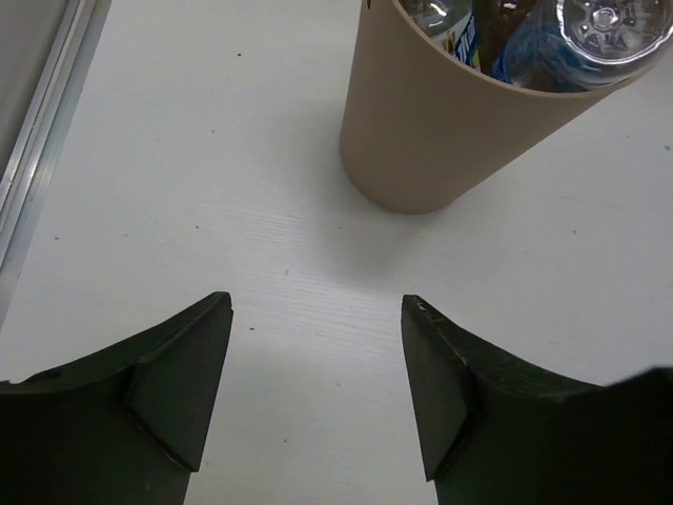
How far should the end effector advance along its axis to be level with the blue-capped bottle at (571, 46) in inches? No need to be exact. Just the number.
6

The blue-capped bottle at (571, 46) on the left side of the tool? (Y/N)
N

